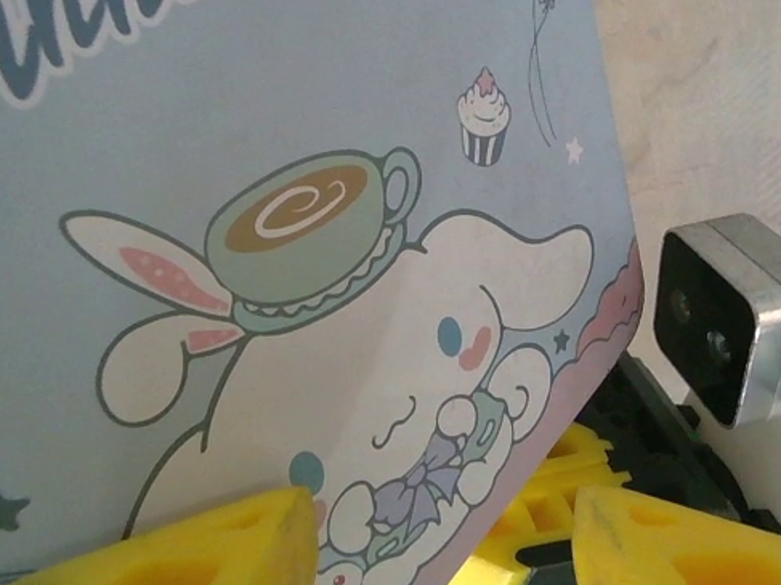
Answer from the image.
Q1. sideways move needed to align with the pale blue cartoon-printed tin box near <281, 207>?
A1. 2.3 cm left

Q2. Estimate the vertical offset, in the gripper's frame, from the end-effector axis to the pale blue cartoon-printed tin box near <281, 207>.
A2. 4.3 cm up

